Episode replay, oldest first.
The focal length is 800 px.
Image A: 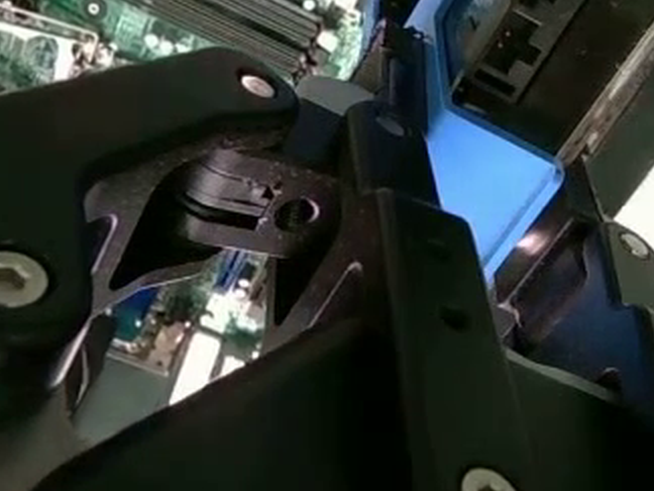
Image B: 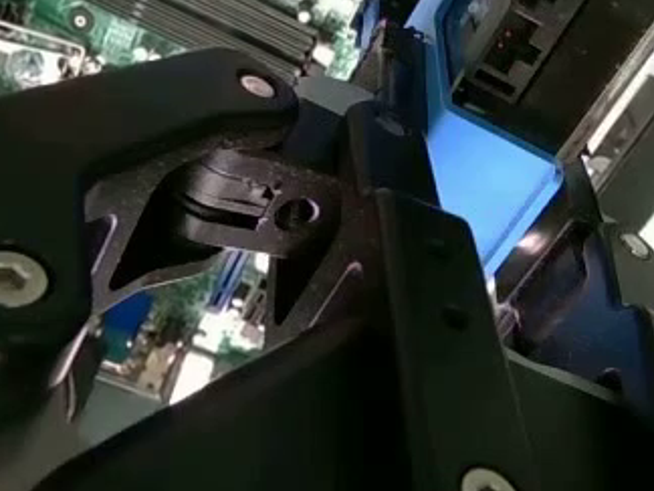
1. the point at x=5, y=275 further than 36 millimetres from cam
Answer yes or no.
Yes
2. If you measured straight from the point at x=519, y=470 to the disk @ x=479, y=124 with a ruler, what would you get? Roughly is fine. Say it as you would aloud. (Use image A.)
Seventy-seven millimetres
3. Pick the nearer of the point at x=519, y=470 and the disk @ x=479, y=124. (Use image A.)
The point at x=519, y=470
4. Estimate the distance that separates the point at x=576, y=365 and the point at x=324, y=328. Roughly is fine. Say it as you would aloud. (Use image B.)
Forty-one millimetres
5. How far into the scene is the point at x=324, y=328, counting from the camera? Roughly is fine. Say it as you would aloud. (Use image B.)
Eighty-six millimetres
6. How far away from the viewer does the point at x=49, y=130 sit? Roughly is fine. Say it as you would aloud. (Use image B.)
Eighty-six millimetres
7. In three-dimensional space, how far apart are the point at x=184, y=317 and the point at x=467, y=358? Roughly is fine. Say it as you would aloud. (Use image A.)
Four hundred twenty-three millimetres
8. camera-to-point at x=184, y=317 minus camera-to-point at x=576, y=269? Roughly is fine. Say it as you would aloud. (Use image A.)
Three hundred sixty-eight millimetres
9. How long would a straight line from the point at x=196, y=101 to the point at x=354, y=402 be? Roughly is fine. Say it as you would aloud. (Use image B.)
Forty-three millimetres
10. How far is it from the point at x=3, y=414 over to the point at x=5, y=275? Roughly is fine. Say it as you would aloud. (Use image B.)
Twelve millimetres
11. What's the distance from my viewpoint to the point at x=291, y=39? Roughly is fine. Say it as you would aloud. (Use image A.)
Three hundred seventy-nine millimetres
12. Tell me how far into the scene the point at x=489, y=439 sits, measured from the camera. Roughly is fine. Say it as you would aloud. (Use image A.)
Seventy millimetres
